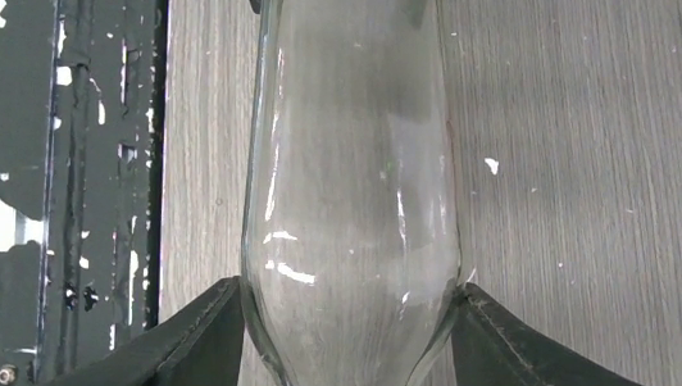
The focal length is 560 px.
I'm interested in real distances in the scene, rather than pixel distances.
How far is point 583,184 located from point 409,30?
20.3 centimetres

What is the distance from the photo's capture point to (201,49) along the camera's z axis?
0.342m

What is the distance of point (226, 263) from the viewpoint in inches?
12.42

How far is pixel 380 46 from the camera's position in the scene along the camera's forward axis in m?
0.155

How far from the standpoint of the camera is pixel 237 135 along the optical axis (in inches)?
12.99

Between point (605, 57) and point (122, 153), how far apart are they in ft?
0.960

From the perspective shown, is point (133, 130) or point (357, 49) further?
point (133, 130)

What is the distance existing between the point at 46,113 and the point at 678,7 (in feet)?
1.259

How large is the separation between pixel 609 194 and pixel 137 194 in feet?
0.893

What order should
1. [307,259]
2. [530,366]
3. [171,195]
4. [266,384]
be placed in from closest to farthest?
[530,366], [307,259], [266,384], [171,195]

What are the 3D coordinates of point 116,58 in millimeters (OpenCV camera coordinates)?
(-135, -81, 342)

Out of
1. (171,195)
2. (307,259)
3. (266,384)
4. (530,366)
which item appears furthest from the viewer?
(171,195)

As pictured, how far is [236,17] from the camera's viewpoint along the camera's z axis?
0.345m

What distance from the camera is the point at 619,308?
300 mm

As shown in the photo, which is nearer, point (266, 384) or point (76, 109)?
point (266, 384)

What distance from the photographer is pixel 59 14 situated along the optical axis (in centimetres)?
34.8

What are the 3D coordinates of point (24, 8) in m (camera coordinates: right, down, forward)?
(-0.192, -0.112, 0.348)

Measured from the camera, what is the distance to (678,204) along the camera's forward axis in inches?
12.22

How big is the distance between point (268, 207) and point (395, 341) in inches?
1.81

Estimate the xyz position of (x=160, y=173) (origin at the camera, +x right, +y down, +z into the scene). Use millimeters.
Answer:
(-105, -11, 328)

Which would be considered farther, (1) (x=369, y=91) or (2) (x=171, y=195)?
(2) (x=171, y=195)

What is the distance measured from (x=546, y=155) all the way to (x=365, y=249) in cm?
21.7

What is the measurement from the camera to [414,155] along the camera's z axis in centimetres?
14.6
